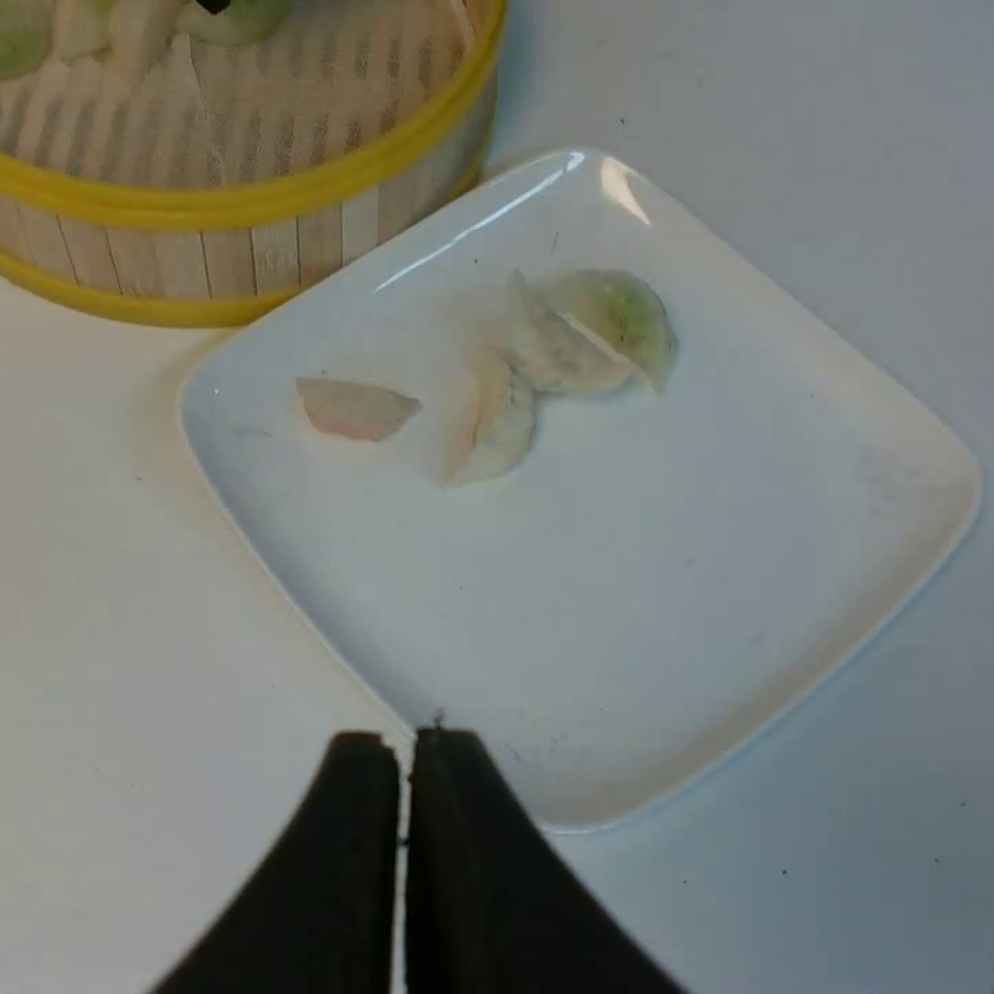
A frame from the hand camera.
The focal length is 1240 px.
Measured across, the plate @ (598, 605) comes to 0.241 m.
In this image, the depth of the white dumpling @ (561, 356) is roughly 0.505 m.
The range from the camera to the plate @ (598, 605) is 0.453 m.
